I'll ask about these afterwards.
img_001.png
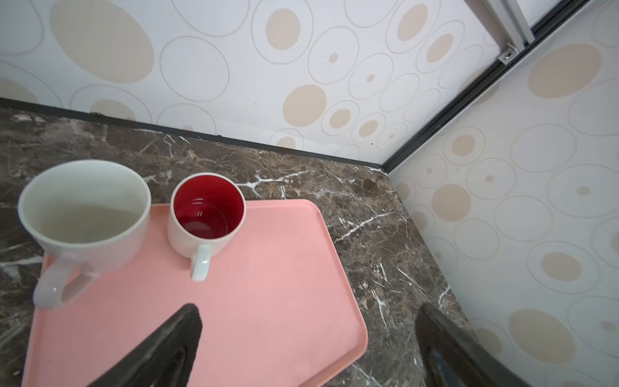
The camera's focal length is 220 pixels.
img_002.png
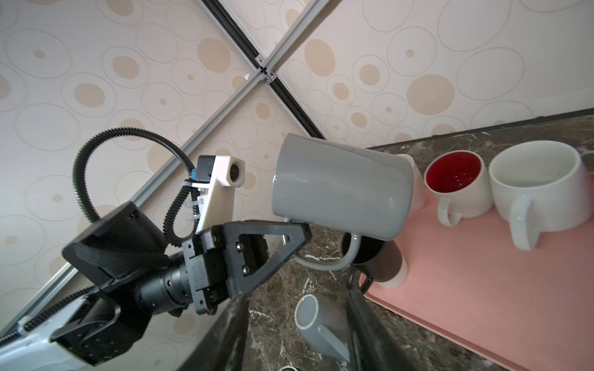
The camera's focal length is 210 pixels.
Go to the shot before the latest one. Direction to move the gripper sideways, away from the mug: right.
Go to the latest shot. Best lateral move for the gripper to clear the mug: left.
